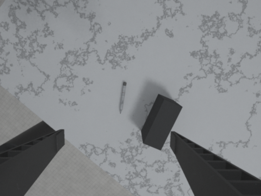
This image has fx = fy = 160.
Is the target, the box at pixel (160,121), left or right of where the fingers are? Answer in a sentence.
With the gripper as reference, the box at pixel (160,121) sits to the right.
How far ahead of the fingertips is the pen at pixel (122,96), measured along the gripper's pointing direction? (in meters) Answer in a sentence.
The axial distance from the jaws to the pen at pixel (122,96) is 0.280 meters.
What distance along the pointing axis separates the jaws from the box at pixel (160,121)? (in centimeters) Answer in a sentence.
The box at pixel (160,121) lies ahead of the gripper tips, along the gripper axis, by 21.2 centimeters.
